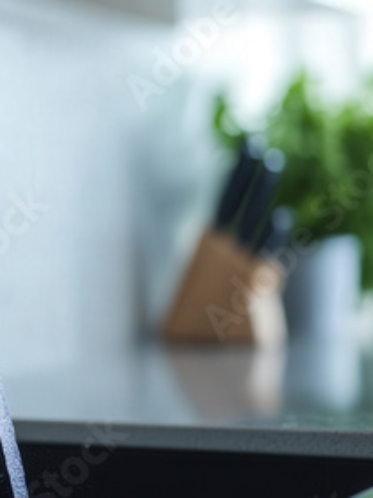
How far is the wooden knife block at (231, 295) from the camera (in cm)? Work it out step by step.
Edges: (163, 324), (285, 323)
Physical size ≈ 9.0 cm
Apparent size = √((285 - 163)² + (324 - 323)²) = 122 px
Focal length ≈ 2550 px
Depth = focal length · physical size / apparent size = 2550 · 9.0 / 122 = 188.1 cm
